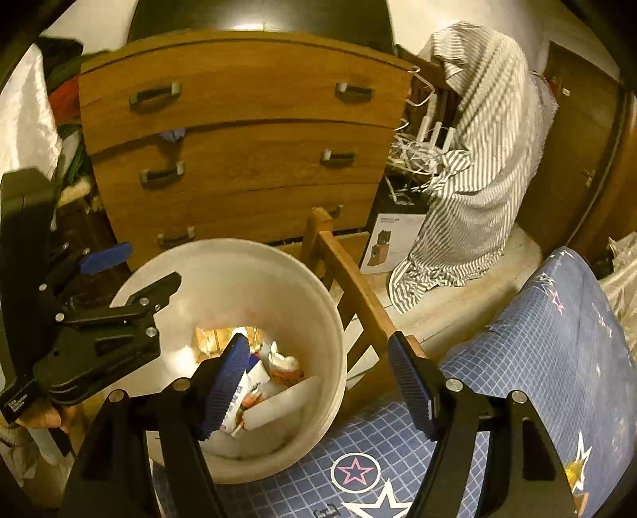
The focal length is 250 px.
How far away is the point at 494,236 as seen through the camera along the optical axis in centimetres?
108.5

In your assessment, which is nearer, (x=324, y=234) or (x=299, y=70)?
(x=324, y=234)

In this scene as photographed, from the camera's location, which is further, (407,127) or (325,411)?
(407,127)

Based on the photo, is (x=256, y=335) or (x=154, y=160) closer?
(x=256, y=335)

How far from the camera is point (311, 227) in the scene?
13.70 inches

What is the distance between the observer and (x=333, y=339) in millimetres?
222

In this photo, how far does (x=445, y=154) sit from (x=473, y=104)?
33.6 cm

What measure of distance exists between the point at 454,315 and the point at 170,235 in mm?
1122

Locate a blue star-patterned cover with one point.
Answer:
(538,358)

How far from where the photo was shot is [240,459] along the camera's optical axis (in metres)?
0.252

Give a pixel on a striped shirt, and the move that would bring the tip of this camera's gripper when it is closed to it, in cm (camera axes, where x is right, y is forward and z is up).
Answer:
(477, 179), offset (68.7, 70.8, 43.4)

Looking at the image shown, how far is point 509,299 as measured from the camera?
1086 millimetres

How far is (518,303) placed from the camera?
1.145ft

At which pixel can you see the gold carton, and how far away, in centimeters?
[219,338], 31.8 centimeters

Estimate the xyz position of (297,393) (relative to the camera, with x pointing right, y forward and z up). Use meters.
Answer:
(-0.022, 0.249, -0.134)

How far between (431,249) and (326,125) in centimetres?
71.5

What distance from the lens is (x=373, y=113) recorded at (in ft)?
1.752

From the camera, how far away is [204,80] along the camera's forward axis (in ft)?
1.067

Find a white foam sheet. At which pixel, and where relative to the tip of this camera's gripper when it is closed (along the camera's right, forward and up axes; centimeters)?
(278, 406), offset (-4.6, 11.9, -11.7)

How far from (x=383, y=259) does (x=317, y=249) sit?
691 millimetres

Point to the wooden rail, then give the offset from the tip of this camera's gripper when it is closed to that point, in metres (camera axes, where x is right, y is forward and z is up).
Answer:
(358,303), offset (0.046, 0.151, 0.001)

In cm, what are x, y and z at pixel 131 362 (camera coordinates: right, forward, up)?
(-10.2, 10.0, -5.0)
